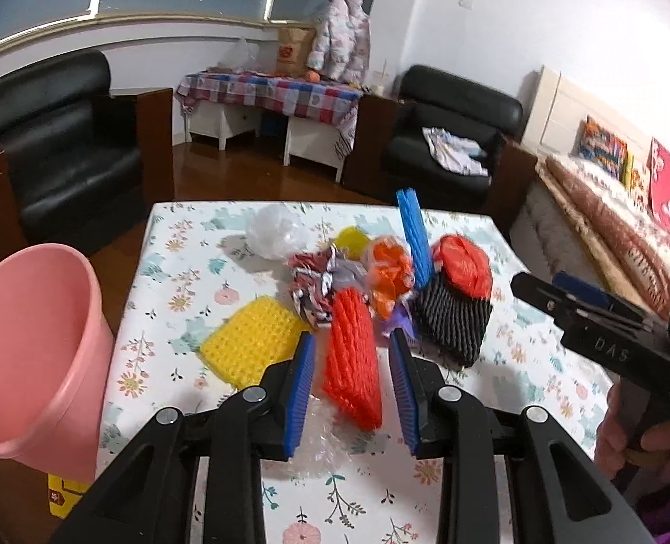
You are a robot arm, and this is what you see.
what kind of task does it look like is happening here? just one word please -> tidying
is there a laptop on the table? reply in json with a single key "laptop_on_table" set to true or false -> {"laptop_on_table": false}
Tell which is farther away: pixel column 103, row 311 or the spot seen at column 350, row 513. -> Pixel column 103, row 311 is farther.
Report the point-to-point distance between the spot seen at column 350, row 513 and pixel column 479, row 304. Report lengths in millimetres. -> Somewhere around 230 mm.
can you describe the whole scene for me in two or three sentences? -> a table with a flowery cloth has a pile of colorful soft items and crumpled plastic on it, with black gripper jaws in the foreground and a pink bin off to the left. behind it are two black armchairs, a low table with a checkered cloth and part of a bed on the right. a hand holding a black device labelled das is also visible at the right edge.
